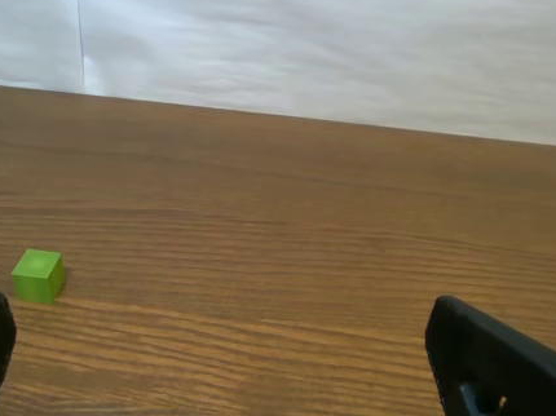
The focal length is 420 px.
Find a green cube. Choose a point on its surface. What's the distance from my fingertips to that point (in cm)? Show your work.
Where the fingertips would meet: at (222, 313), depth ≈ 9.8 cm
Green cube: at (39, 275), depth ≈ 29.2 cm
Forward = object depth - fingertip depth = 29.2 - 9.8 = 19.4 cm
Right of the fingertips ≈ -12.6 cm
Down from the fingertips ≈ 3.2 cm
Total distance = √(forward² + right² + down²) = √(19.4² + (-12.6)² + 3.2²) = 23.4 cm
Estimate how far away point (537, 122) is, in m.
0.600
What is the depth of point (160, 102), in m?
0.628
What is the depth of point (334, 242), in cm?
39.1
